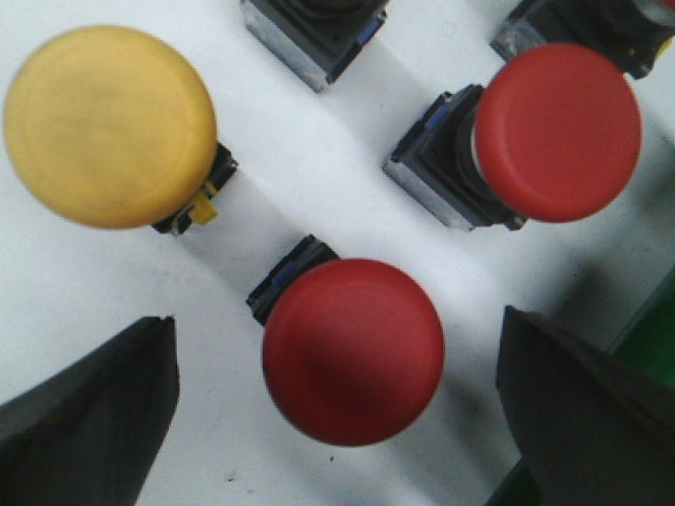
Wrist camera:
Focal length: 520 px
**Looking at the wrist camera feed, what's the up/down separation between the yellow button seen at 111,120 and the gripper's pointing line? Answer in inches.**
up by 2.2 in

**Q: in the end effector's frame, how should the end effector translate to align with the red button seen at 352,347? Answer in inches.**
right by 0.1 in, up by 0.5 in

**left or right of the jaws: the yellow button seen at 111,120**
left

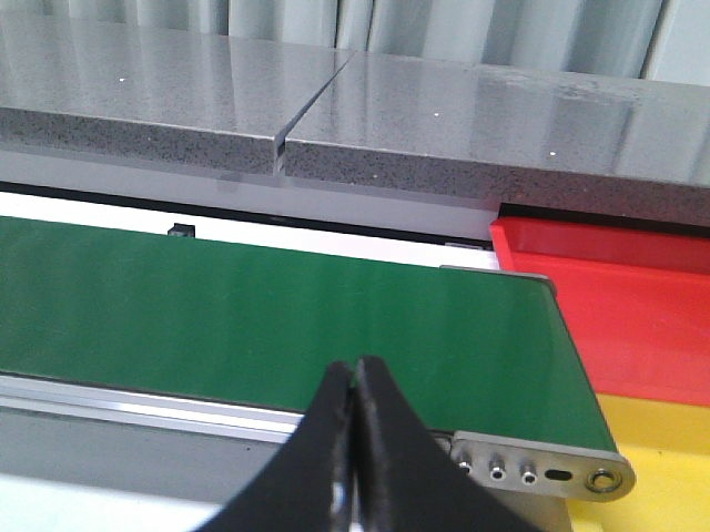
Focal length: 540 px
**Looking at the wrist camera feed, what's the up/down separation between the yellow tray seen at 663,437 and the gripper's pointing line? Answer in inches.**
down by 5.8 in

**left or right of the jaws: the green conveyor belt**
left

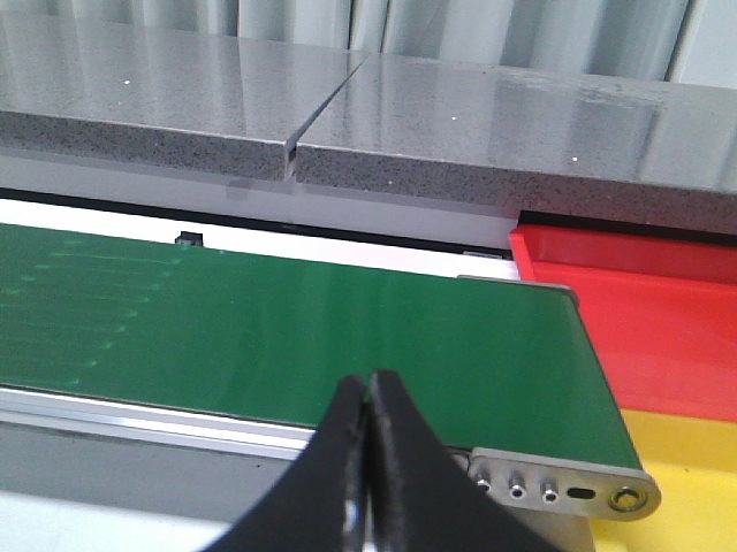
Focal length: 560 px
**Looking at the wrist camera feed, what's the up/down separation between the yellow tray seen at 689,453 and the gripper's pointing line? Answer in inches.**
down by 5.8 in

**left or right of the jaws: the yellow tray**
right

